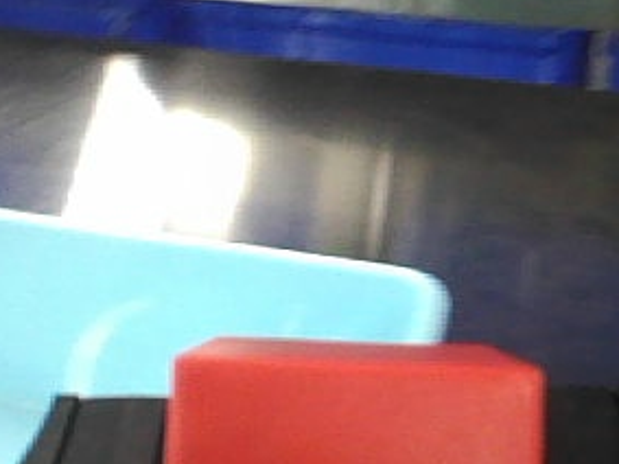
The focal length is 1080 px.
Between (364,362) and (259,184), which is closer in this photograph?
(364,362)

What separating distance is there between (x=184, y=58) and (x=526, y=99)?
0.20 meters

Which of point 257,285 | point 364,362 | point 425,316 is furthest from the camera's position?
point 257,285

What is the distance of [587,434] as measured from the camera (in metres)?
0.10

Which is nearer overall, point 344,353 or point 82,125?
point 344,353

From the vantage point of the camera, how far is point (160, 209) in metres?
0.52

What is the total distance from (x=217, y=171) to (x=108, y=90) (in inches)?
4.12

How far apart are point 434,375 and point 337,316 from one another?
0.25 metres

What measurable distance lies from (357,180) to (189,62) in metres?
0.15

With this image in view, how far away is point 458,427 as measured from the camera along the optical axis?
0.319 ft

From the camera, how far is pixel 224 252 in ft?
1.13

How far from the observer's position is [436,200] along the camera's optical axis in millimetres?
503

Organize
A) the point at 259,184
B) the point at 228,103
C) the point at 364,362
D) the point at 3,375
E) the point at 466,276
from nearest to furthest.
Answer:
the point at 364,362
the point at 3,375
the point at 466,276
the point at 259,184
the point at 228,103

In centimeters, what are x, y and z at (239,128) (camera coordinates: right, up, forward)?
(-3.7, 5.5, 56.3)

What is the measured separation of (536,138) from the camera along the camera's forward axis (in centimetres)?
52.6

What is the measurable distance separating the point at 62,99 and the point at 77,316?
0.798 ft

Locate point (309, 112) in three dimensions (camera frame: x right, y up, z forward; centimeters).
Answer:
(0.0, 6.3, 56.5)

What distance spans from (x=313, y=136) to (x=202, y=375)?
45.7cm

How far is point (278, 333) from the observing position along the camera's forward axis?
363mm

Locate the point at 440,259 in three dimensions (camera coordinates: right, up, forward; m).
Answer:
(0.058, -0.012, 0.475)

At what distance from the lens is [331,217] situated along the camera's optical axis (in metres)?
0.50

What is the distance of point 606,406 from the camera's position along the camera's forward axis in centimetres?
10.5
